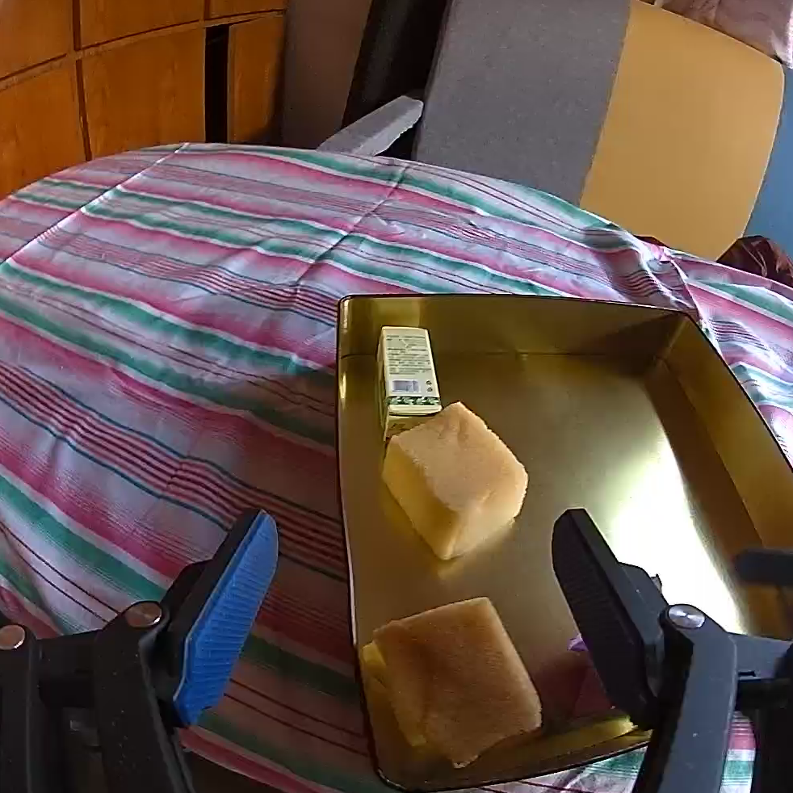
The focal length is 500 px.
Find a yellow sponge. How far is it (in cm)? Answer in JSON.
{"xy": [454, 475], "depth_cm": 23.9}
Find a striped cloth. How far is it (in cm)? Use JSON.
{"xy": [117, 347], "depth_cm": 31.8}
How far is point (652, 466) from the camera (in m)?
0.305
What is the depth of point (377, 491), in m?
0.268
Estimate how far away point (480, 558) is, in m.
0.248
